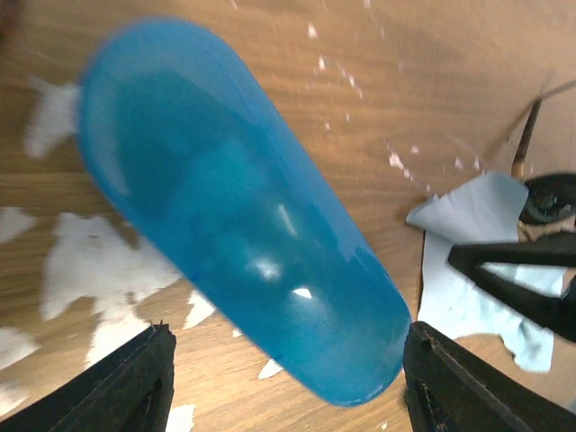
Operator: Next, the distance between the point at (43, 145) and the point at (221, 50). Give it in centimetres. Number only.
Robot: 7.2
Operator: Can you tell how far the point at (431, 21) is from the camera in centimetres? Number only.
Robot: 21.8
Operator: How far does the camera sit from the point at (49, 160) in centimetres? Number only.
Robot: 10.8
